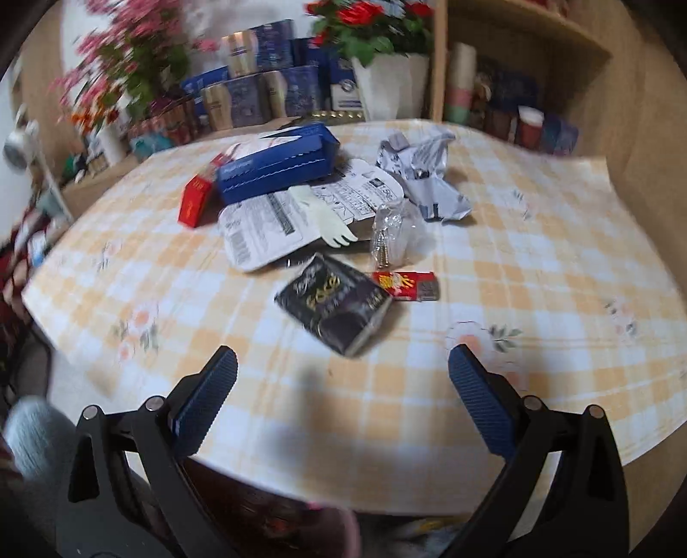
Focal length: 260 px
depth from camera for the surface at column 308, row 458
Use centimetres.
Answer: I'd say 11.9 cm.
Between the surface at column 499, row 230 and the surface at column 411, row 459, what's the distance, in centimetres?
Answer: Roughly 23.0 cm in a straight line.
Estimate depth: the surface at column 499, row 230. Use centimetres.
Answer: Around 23.9 cm.
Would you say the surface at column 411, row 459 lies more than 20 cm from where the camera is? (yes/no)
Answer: no
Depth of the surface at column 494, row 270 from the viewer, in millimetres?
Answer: It's about 203 mm away.
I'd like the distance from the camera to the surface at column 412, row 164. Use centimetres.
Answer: I'd say 23.7 cm.
